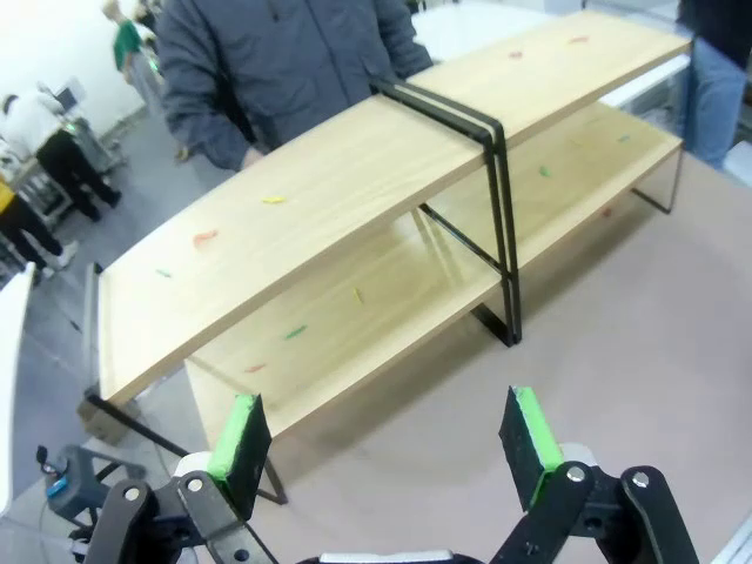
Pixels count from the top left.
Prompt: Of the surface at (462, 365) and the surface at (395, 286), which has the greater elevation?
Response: surface at (395, 286)

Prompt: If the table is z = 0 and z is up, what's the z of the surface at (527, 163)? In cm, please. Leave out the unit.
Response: 15.6

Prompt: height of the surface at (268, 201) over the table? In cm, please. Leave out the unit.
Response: 33.6

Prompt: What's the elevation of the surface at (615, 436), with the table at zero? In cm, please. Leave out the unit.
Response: 0.0

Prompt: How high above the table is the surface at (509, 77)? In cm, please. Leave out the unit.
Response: 33.8

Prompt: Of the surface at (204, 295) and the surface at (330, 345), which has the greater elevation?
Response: surface at (204, 295)

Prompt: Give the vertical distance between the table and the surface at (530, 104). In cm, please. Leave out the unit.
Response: 34.0

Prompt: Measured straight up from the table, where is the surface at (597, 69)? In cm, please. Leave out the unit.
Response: 33.8

